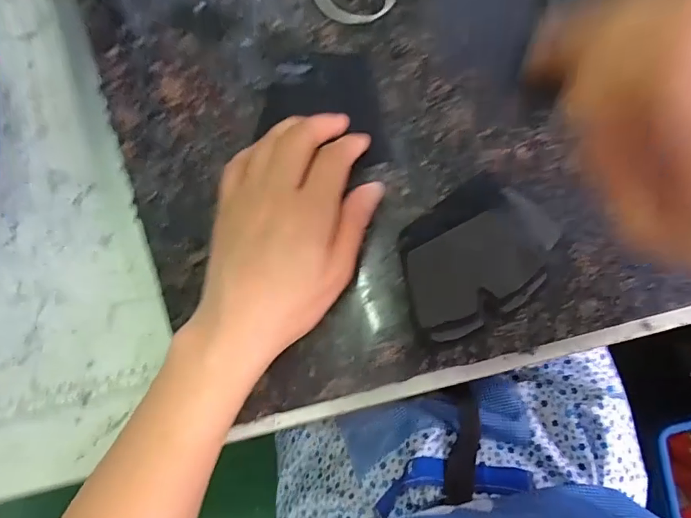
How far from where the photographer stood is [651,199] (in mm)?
181

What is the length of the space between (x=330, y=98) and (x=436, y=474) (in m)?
0.288

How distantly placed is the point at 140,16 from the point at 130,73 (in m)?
0.039

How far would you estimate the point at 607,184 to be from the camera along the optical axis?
190mm

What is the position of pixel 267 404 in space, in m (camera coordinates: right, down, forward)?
(-0.053, 0.103, 0.317)

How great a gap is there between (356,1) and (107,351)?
0.309 meters

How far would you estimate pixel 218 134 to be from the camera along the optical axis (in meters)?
0.340

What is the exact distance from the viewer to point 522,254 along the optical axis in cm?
29.6

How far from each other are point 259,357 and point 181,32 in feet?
0.787

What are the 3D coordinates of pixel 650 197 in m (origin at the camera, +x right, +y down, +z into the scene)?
(0.121, -0.023, 0.181)

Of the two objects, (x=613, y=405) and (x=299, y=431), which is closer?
(x=613, y=405)

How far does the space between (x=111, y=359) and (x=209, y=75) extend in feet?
0.721

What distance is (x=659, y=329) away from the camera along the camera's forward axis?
316 mm

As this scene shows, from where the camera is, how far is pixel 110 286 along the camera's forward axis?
36.2 cm

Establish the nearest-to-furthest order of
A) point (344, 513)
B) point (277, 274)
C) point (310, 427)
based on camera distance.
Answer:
1. point (277, 274)
2. point (344, 513)
3. point (310, 427)

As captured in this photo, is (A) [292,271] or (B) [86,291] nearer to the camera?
(A) [292,271]

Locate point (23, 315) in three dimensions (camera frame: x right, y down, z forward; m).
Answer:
(-0.243, 0.046, 0.367)

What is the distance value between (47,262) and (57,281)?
0.053 feet

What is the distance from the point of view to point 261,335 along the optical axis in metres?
0.250

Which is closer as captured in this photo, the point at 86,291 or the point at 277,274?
the point at 277,274

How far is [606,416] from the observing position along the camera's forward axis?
346 millimetres

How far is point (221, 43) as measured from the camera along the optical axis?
13.66 inches

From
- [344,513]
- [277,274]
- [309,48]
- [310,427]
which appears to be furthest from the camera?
[310,427]
